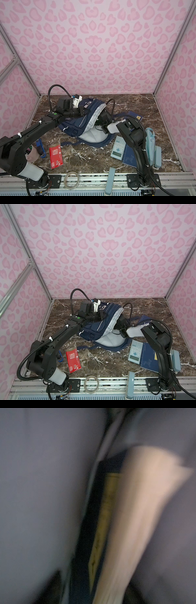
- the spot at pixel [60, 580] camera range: 0.079 m
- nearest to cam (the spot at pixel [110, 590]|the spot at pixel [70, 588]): The spot at pixel [110, 590]
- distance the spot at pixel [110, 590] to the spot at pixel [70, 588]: 0.069 m
